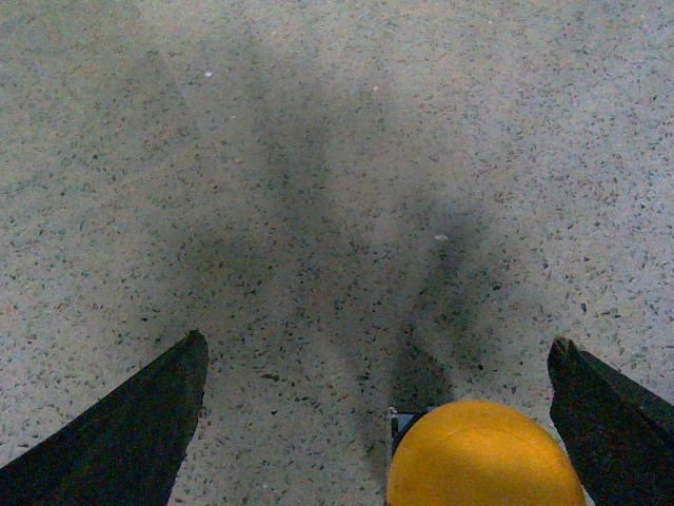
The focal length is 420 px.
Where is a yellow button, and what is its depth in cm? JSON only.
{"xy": [483, 456], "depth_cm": 7.2}
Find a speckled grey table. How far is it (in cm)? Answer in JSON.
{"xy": [317, 158], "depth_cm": 19.9}
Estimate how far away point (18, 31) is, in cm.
26.0
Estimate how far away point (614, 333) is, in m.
0.15
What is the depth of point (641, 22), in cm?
22.7
